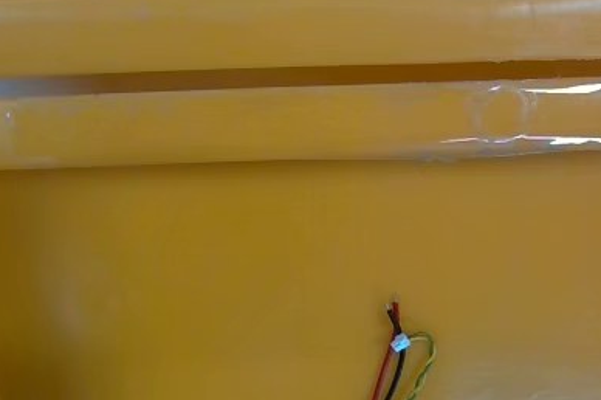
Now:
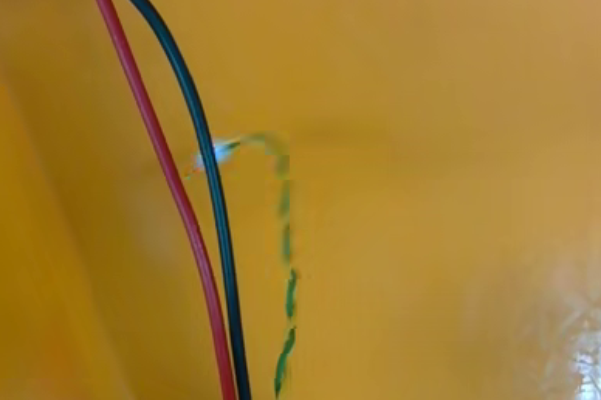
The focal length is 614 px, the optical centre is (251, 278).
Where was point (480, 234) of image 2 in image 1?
out of view
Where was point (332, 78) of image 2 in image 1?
[211, 285]
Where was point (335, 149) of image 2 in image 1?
[207, 333]
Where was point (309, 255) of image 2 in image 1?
out of view
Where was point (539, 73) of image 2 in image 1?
[358, 307]
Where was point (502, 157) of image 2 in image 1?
[328, 357]
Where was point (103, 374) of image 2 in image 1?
out of view
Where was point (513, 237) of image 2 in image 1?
out of view
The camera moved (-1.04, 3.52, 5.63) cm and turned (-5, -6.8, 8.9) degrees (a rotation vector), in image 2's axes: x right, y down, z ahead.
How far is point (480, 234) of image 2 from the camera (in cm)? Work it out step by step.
In image 1: out of view, so can't triangulate
Depth: about 17.2 cm
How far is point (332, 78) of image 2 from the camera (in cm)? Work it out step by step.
In image 1: (211, 285)
Lens distortion: small
Corrected for the turn = (211, 285) rotated by (5, 6.8, -8.9) degrees = (281, 232)
Disparity in y = 232 - 78 = 154 px
Pixels from centre = 232 - 278 = -46 px
Depth = (focal length * move down - pixels from centre * move ahead) / disparity = (614 * 3.52 - (-46) * 5.63) / 154 = (2161.28 - (-258.98)) / 154 = 2420.26 / 154 = 15.7 cm
